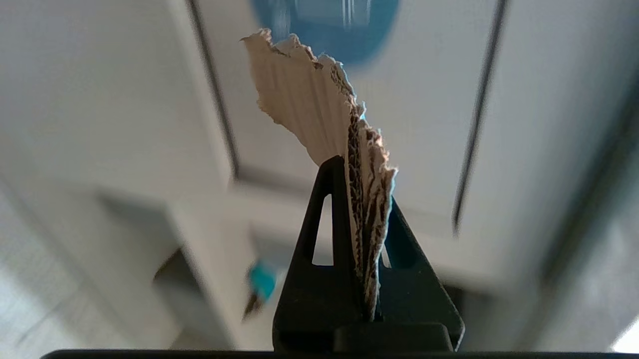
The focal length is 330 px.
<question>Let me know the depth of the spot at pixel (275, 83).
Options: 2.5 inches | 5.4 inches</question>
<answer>5.4 inches</answer>
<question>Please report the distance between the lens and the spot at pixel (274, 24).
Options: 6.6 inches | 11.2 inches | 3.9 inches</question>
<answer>6.6 inches</answer>
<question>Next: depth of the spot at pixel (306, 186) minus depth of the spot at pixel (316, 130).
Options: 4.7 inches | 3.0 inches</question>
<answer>4.7 inches</answer>
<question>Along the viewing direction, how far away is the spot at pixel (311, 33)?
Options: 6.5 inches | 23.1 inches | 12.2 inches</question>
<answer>6.5 inches</answer>
